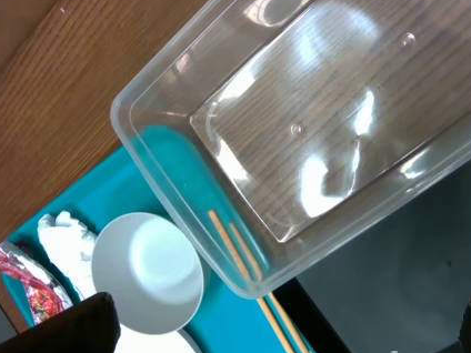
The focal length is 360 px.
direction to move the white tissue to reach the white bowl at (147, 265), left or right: right
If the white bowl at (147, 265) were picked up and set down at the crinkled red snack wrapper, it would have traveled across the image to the left.
